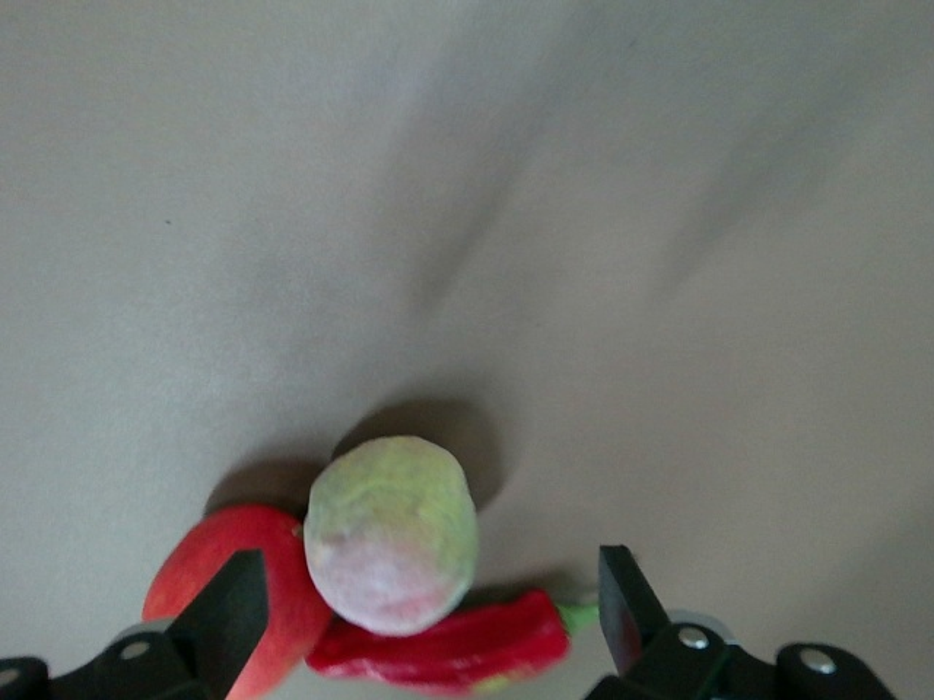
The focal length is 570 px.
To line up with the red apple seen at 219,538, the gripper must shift left.
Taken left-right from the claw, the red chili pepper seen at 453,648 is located 0.3 cm right.
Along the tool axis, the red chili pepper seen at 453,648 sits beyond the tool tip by 11.3 cm.
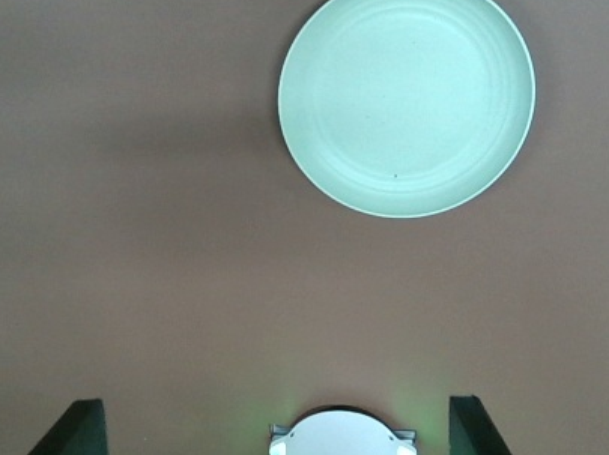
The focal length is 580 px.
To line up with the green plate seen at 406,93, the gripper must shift right.
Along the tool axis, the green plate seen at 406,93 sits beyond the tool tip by 38.1 cm.
